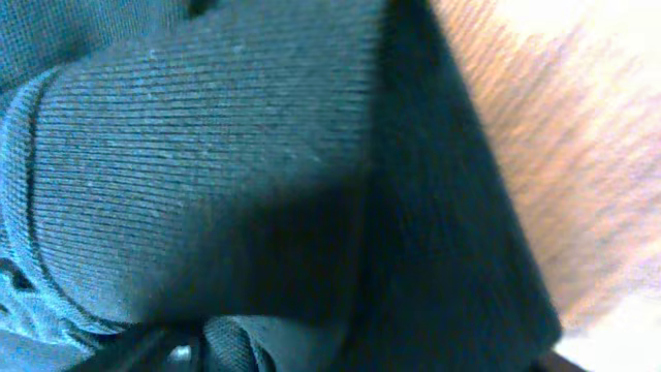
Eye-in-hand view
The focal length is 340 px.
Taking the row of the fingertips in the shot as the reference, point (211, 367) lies below it.
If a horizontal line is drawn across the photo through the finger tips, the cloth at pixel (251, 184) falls above it.
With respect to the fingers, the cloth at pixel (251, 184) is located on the left.
